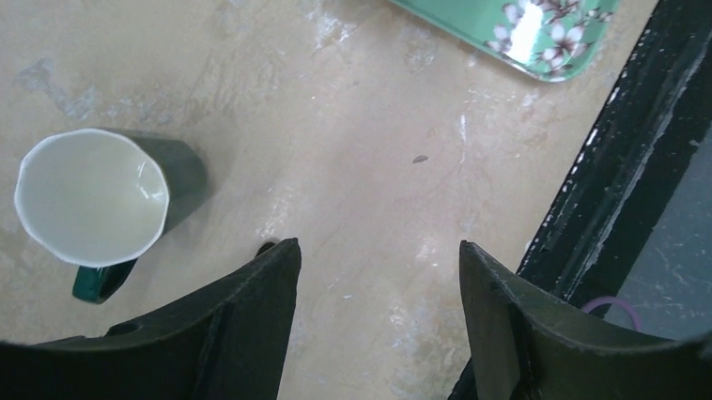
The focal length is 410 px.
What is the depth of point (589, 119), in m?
0.40
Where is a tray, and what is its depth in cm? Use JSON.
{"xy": [528, 7], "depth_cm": 37.0}
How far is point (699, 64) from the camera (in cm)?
39.9
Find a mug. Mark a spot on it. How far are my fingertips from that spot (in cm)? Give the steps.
Where the fingertips would meet: pixel (378, 250), depth ≈ 14.8 cm
Mug: pixel (111, 185), depth ≈ 24.5 cm
Forward = object depth − fingertip depth = 24.5 − 14.8 = 9.7 cm
Right of the fingertips ≈ -17.0 cm
Down from the fingertips ≈ -2.3 cm
Straight-line distance = √(forward² + right² + down²) = √(9.7² + (-17.0)² + (-2.3)²) = 19.7 cm
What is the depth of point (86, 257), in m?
0.24
